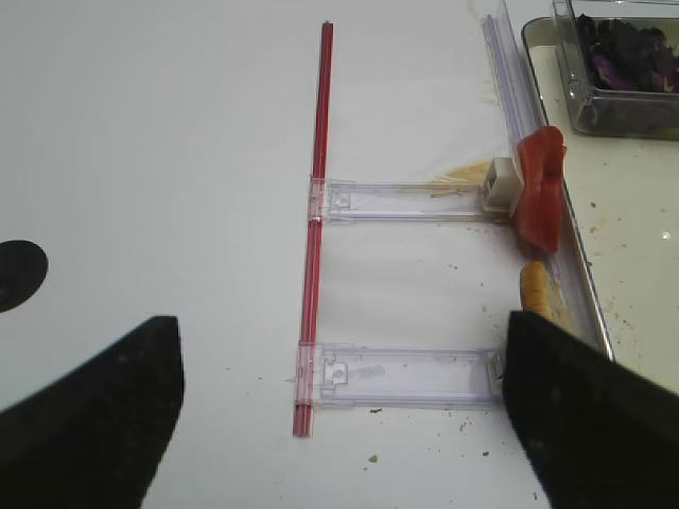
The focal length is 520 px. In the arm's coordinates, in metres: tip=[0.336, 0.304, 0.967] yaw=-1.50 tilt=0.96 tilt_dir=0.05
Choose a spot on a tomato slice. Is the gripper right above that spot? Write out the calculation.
Tomato slice: at (541, 148)
Spot straight below the gripper: (331, 486)
Error right in the picture ≈ 0.145 m
Error up in the picture ≈ 0.201 m
Picture right, in the arm's axes = (cos(yaw), sin(yaw)) = (cos(-1.50), sin(-1.50)) = (0.071, -0.997)
Picture up, in the arm's axes = (-sin(yaw), cos(yaw)) = (0.997, 0.071)
Move = error right × picture right + error up × picture up = 0.145 × (0.071, -0.997) + 0.201 × (0.997, 0.071) = (0.211, -0.130) m
New position = tip + move = (0.336, 0.304) + (0.211, -0.130) = (0.547, 0.174) m
Length of the move = √(0.211² + (-0.130)²) = 0.248 m
Lined up (within 0.02 m)? 0.248 ≥ 0.02, so no
